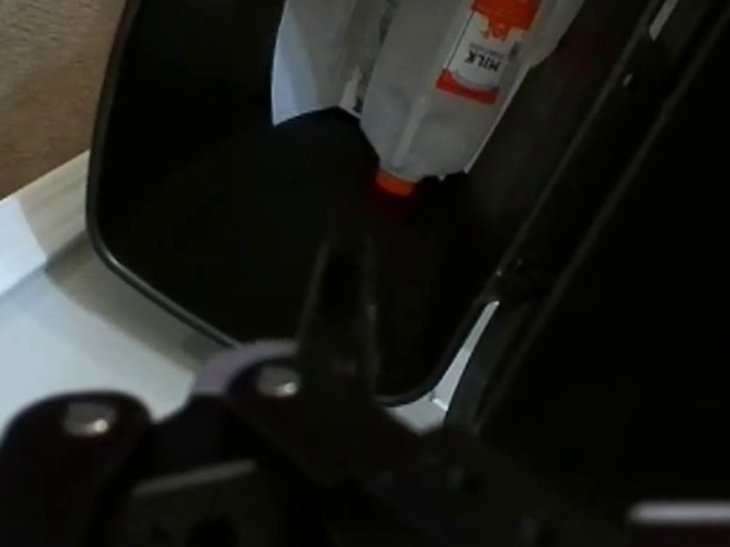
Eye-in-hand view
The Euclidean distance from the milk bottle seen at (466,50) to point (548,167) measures 28.5 centimetres.
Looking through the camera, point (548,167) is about 63.3 centimetres away.
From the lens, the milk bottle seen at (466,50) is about 88.8 centimetres away.
